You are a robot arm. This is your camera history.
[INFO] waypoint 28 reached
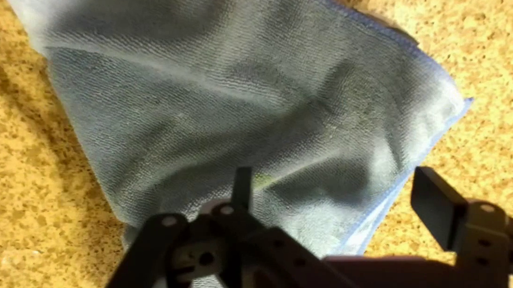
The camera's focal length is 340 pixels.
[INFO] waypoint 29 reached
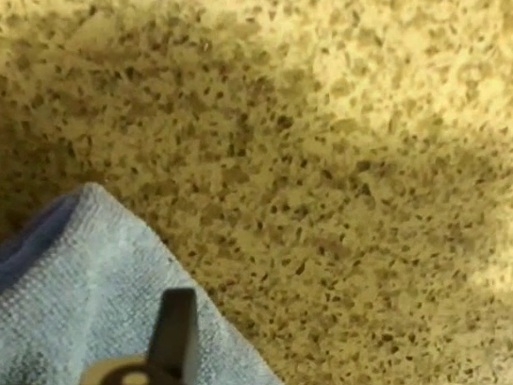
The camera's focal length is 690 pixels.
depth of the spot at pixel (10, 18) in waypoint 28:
24.5 cm.
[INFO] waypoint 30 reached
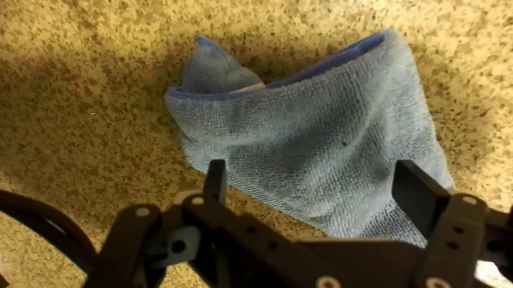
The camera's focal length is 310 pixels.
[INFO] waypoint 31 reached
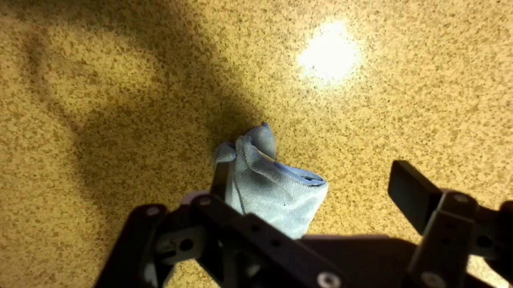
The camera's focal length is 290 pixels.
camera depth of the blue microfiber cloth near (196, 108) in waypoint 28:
24.2 cm.
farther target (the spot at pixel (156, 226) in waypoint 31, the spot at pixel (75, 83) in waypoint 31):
The spot at pixel (75, 83) in waypoint 31.
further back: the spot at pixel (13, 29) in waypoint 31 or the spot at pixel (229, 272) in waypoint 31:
The spot at pixel (13, 29) in waypoint 31.
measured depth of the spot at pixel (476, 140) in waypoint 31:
42.8 cm.
